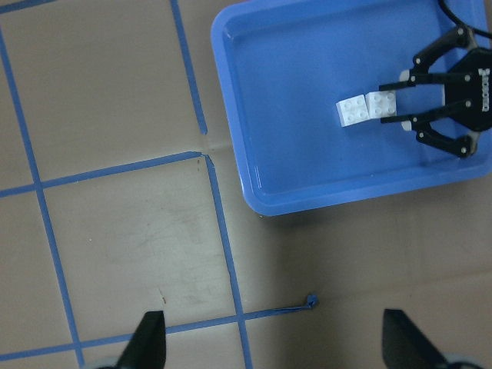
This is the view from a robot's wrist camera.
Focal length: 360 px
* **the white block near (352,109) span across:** 3.5 centimeters
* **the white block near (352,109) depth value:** 45.2 centimeters
